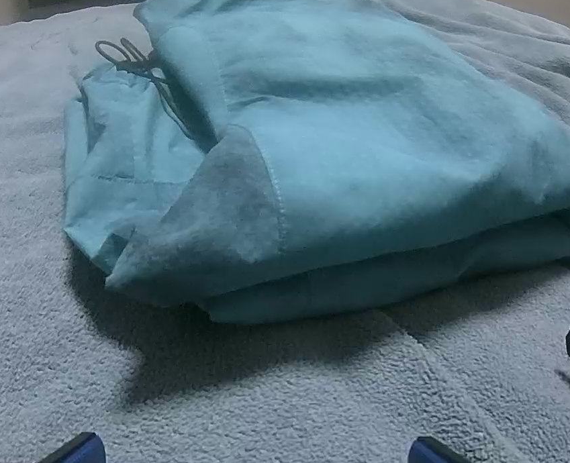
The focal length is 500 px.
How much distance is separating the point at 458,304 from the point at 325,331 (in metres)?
0.069

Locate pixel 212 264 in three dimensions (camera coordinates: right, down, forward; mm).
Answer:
(-24, 11, 164)

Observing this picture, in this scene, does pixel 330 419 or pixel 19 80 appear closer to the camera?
pixel 330 419

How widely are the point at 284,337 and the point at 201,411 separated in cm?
4.9

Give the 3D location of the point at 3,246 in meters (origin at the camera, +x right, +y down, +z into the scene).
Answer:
(-0.143, 0.002, 0.228)

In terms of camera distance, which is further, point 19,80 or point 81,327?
point 19,80

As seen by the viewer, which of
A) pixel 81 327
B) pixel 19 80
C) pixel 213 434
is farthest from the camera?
pixel 19 80

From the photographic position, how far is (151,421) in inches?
6.22

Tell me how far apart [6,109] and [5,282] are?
26.3 centimetres

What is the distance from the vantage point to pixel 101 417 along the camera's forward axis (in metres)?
0.156

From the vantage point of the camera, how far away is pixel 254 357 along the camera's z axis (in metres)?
0.188

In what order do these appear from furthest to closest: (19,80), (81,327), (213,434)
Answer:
(19,80)
(81,327)
(213,434)

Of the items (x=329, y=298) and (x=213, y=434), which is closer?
(x=213, y=434)

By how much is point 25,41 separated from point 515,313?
0.756m

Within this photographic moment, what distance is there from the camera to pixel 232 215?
169 millimetres

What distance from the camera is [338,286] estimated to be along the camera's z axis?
0.655ft

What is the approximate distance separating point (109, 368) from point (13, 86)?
1.355 ft

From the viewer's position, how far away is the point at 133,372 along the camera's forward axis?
17.6cm

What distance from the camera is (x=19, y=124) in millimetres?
363

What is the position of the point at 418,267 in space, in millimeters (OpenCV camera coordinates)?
(58, 14, 213)

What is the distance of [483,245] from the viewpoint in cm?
23.1

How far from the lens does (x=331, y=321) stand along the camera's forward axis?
20.8 centimetres

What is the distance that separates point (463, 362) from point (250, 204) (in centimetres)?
10.8
